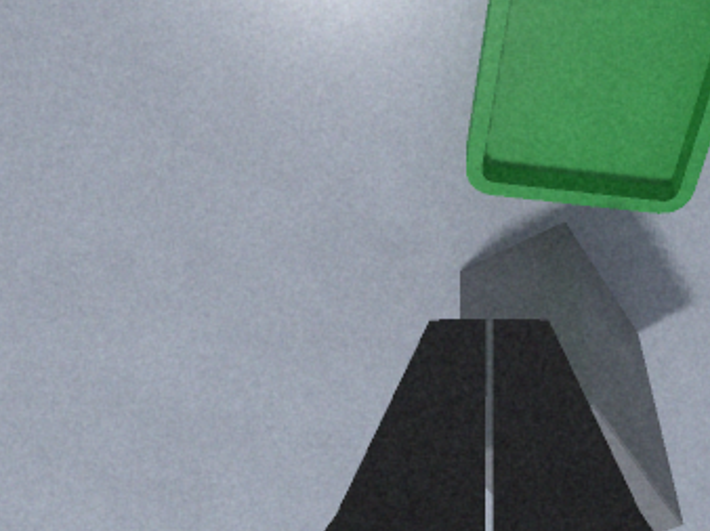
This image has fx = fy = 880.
Input: the depth at the tray at (616, 19)?
Options: 10.6 in | 7.4 in
Output: 10.6 in
Input: Compute the depth of the box at (593, 349) in camera coordinates.
Options: 5.0 in | 51.3 in | 23.6 in | 10.9 in
Output: 10.9 in
Input: Kindly provide the distance between the spot at pixel (61, 370) and the box at (593, 349).
Options: 34.7 in | 9.0 in | 17.6 in | 4.6 in
Output: 9.0 in
Input: Which one is closer to the lens, the spot at pixel (232, 154) or the spot at pixel (61, 370), in this image?
Options: the spot at pixel (232, 154) | the spot at pixel (61, 370)
Output: the spot at pixel (232, 154)
Input: Determine whether the spot at pixel (38, 301) is positioned farther from the camera than the spot at pixel (70, 1).
Options: Yes | No
Output: Yes
Input: Please tell me the depth of the spot at pixel (290, 1) as seen from the camera.
Options: 6.7 in | 11.1 in
Output: 11.1 in
Input: Depth reading at the spot at pixel (622, 156)?
Options: 5.9 in | 23.5 in | 11.8 in | 47.0 in
Output: 11.8 in
